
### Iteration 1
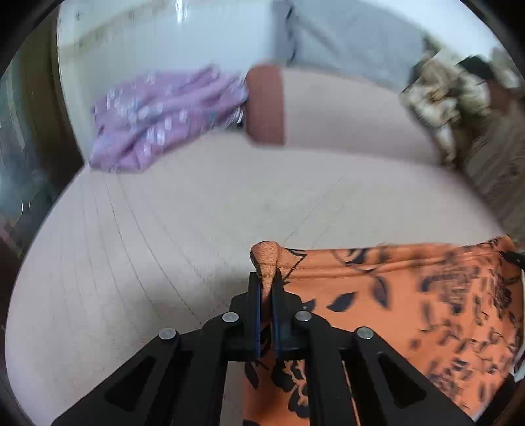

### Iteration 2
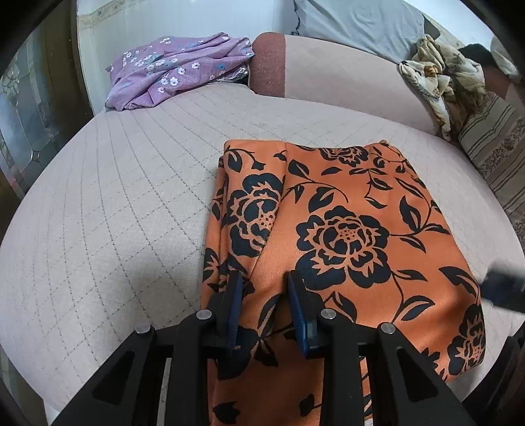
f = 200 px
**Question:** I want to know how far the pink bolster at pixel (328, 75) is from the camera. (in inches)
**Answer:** 16.7

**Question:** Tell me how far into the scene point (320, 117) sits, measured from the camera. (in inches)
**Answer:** 14.7

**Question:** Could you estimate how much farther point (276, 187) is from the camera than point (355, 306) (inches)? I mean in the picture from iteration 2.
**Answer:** 2.0

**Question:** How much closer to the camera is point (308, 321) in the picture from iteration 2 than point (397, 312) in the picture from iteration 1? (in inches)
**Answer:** 2.3

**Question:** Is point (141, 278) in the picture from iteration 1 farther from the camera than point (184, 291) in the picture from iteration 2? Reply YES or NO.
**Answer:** YES

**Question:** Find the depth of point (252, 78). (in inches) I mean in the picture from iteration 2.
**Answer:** 18.5

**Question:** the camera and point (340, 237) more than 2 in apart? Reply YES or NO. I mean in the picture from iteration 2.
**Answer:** YES

